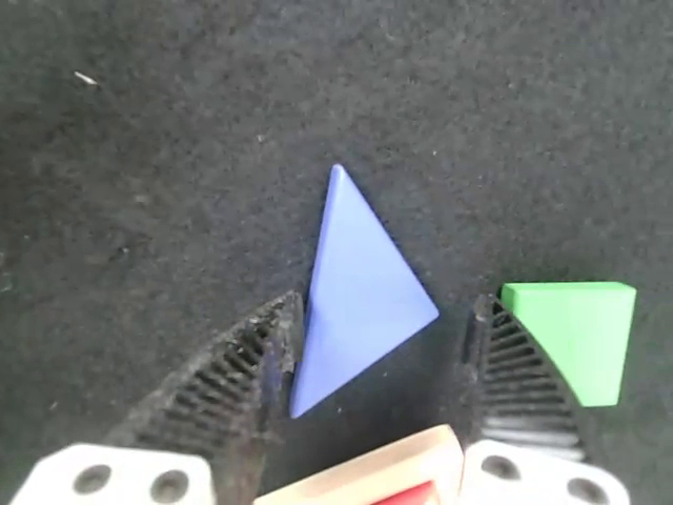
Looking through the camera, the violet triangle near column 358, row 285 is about 12.9 centimetres away.
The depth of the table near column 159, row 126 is 11.6 centimetres.
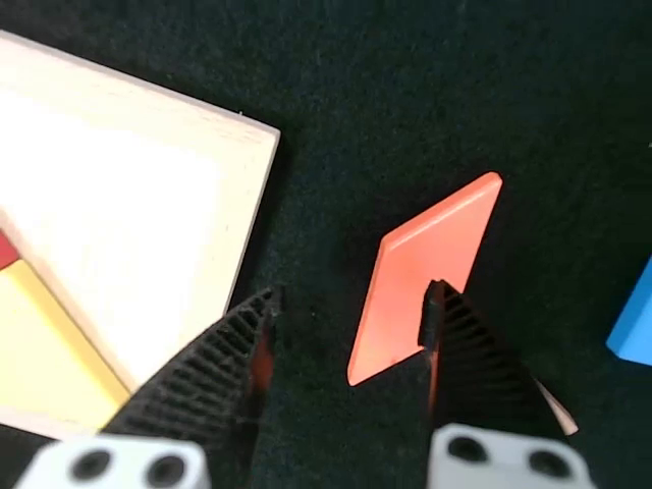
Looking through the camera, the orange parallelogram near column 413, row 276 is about 13.6 centimetres away.
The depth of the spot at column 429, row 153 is 12.6 centimetres.
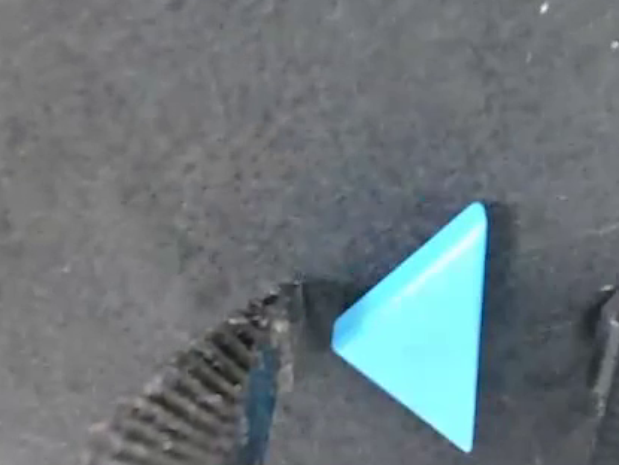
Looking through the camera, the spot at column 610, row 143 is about 10.3 centimetres away.
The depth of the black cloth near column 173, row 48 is 10.3 centimetres.
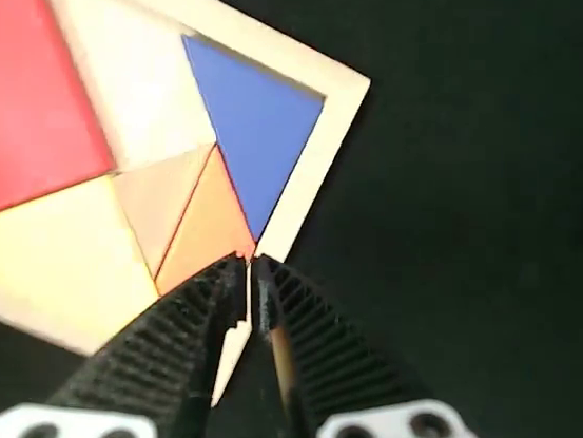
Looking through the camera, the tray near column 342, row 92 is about 15.1 centimetres away.
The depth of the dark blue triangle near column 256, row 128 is 15.0 centimetres.
